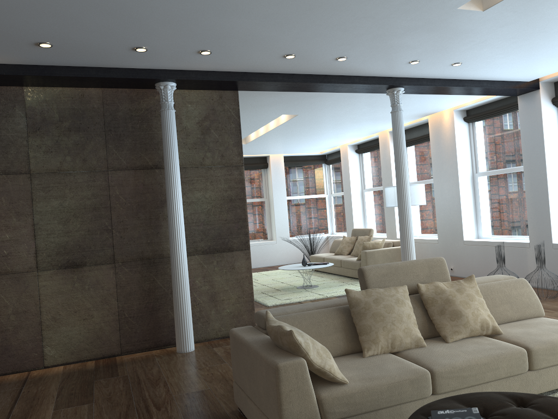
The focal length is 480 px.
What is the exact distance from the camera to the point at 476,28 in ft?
14.9

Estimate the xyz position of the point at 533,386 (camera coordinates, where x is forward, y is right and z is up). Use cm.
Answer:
(324, 171, -119)

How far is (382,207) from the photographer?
37.9 ft

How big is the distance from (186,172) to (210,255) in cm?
99

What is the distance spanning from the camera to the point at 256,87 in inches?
222

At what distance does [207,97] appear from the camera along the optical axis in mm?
5655

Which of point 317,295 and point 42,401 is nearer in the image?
point 42,401

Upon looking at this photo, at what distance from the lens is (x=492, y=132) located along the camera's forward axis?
8286 mm

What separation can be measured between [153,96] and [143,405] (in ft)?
10.7

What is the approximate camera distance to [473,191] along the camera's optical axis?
8.71 metres

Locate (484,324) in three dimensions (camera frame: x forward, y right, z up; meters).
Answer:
(3.53, 1.50, -0.84)

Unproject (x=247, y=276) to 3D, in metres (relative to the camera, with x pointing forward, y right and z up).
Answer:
(5.75, -0.38, -0.79)

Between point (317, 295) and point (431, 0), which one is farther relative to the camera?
point (317, 295)

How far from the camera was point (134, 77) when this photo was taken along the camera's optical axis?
4950 millimetres

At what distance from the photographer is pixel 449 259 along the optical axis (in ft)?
29.5

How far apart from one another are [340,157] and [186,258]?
8.49 m

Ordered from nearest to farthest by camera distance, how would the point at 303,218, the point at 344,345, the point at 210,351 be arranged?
the point at 344,345
the point at 210,351
the point at 303,218

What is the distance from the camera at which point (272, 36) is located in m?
4.36

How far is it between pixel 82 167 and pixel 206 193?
1.36 meters

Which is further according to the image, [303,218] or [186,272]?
[303,218]

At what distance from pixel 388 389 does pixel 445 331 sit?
33.7 inches

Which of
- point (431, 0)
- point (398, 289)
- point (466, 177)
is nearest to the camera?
point (398, 289)

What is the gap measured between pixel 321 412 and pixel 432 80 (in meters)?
4.87
